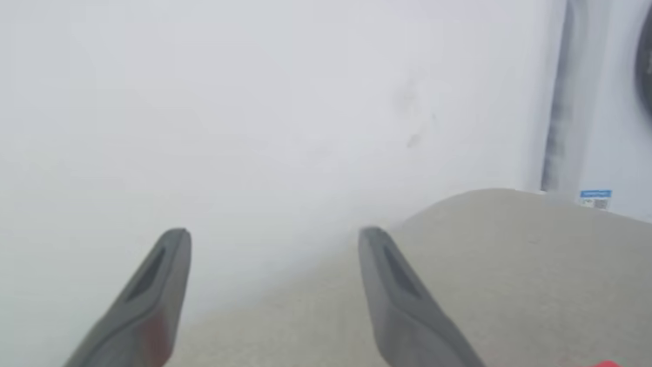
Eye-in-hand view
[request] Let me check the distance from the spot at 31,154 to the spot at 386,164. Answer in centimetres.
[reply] about 50.2 centimetres
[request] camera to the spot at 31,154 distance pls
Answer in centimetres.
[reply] about 42.1 centimetres
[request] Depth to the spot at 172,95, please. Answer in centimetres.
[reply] about 49.3 centimetres
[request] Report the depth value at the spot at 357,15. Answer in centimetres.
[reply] about 61.6 centimetres
